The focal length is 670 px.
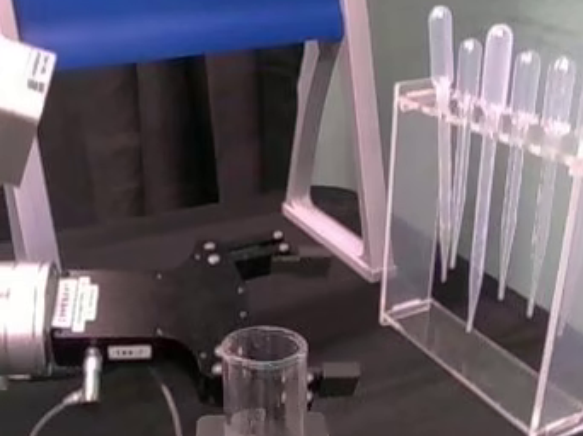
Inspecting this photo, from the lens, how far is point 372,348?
51.3 centimetres

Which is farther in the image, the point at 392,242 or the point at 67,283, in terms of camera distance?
the point at 392,242

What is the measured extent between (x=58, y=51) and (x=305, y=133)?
0.278 metres

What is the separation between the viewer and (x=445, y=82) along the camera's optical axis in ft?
1.499

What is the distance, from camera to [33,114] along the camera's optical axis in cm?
22.7

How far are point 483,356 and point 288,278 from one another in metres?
0.182

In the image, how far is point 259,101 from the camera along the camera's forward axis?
870 mm

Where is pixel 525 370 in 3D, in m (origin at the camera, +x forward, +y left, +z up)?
(0.483, -0.160, -0.105)

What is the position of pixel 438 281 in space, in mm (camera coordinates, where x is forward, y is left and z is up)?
(584, -123, -54)

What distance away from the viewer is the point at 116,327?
0.318 meters

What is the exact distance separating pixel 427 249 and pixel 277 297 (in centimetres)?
13.2

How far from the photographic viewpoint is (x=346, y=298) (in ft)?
1.892

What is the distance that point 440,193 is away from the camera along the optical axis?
50.2cm

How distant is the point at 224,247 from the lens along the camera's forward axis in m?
0.369

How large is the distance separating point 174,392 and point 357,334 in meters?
0.149

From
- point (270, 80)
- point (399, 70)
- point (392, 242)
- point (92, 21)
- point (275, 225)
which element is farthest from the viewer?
point (399, 70)

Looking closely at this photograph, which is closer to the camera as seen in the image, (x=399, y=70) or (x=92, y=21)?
(x=92, y=21)

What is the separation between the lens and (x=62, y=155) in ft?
3.515

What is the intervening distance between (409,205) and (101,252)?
1.025 feet

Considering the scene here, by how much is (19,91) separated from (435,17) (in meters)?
0.293

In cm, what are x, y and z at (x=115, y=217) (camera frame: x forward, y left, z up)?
(110.4, 29.6, 0.1)

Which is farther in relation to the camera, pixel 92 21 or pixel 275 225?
pixel 275 225

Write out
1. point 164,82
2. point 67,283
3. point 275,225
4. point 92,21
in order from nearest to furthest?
point 67,283 < point 92,21 < point 275,225 < point 164,82
